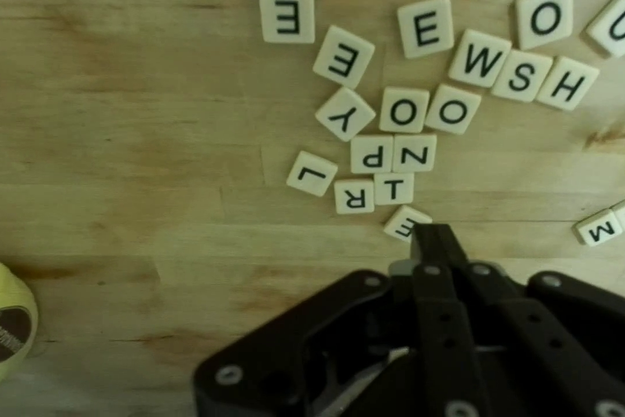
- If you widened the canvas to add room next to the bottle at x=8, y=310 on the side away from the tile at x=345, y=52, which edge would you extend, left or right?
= left
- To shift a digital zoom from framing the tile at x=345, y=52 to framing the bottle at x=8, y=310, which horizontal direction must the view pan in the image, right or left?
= left
